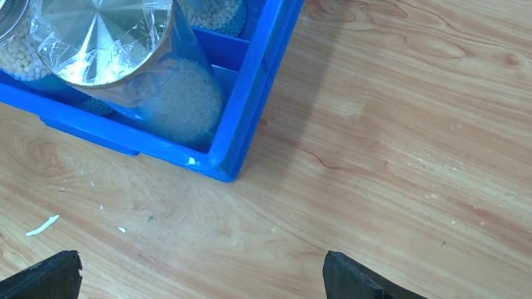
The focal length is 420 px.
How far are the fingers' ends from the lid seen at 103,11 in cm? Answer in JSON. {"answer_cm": 11.8}
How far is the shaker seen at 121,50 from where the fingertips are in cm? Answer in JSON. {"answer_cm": 9.8}
